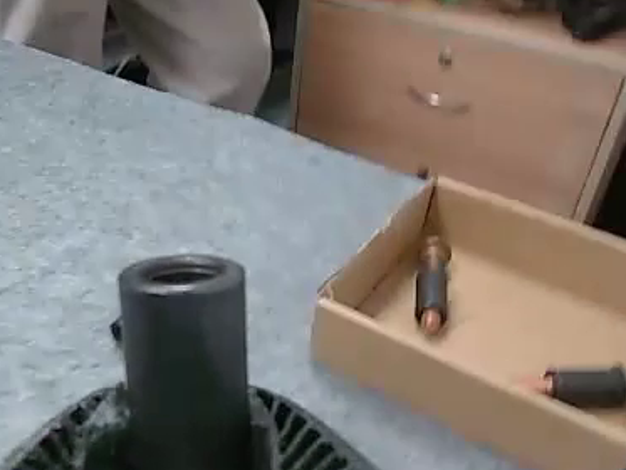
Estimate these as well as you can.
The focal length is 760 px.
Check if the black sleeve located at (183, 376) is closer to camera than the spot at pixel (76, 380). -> yes
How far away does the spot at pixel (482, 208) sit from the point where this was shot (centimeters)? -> 43.6
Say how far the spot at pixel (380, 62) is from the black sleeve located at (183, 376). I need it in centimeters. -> 118.0
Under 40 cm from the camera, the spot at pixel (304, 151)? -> no
